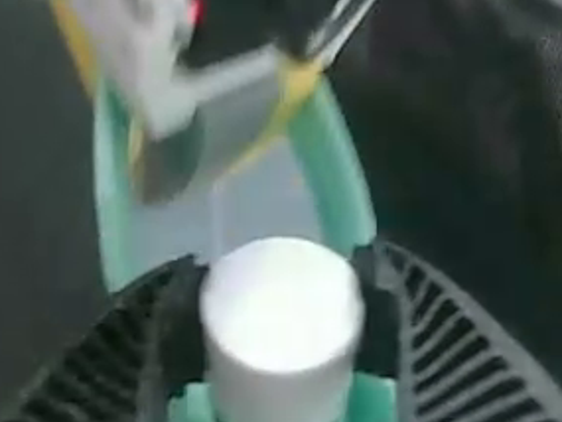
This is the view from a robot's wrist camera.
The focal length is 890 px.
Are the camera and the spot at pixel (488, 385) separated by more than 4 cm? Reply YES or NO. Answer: YES
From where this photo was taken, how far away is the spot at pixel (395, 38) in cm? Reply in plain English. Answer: From the lens, the spot at pixel (395, 38) is about 62.1 cm away.
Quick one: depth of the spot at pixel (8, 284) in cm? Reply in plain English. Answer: Judging by eye, the spot at pixel (8, 284) is 36.1 cm from the camera.
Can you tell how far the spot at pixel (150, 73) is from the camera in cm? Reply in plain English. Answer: The z-distance from the camera to the spot at pixel (150, 73) is 14.1 cm.
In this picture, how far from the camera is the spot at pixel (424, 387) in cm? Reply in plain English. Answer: The estimated depth of the spot at pixel (424, 387) from the camera is 10.3 cm.
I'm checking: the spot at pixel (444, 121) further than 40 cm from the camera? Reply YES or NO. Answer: YES
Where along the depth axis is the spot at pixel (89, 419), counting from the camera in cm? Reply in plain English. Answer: The camera sees the spot at pixel (89, 419) at a depth of 9.9 cm.
